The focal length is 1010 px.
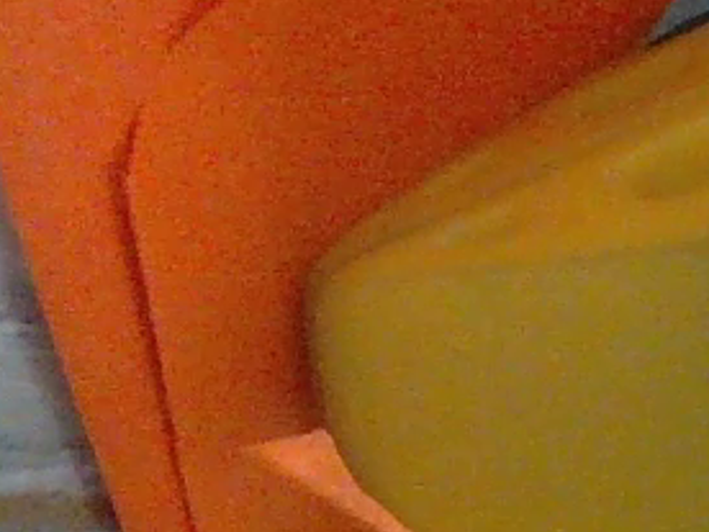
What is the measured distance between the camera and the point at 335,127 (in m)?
0.07

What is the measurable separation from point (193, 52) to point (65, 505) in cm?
2.9

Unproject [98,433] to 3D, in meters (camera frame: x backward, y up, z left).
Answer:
(-0.063, -0.010, 0.015)

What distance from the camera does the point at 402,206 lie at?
7.0 centimetres

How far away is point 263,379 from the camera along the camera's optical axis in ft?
0.22

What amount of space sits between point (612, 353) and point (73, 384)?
3.2 cm

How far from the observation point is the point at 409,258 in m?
0.06

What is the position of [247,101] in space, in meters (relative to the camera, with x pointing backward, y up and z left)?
(-0.064, 0.010, 0.006)

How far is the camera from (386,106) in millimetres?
70

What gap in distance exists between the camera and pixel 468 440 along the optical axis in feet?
0.20

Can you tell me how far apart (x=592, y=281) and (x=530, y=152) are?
0.80 inches

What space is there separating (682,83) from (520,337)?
2.4cm

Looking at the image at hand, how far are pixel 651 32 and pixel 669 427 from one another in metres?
0.05

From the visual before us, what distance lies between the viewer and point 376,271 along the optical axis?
0.06m

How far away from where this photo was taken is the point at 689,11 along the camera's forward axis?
0.306 feet

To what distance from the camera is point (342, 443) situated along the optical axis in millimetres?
70

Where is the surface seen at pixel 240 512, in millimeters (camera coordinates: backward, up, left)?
(-69, -17, 8)
